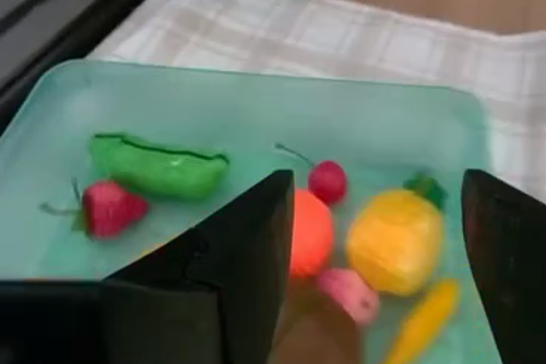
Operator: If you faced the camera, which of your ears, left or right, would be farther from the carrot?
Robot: Right
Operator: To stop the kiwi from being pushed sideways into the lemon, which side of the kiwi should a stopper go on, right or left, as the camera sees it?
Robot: Right
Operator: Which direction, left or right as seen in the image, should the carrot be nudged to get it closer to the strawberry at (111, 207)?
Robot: Left
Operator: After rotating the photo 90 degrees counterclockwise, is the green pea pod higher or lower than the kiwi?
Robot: Lower
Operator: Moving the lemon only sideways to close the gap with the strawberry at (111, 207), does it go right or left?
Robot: Left
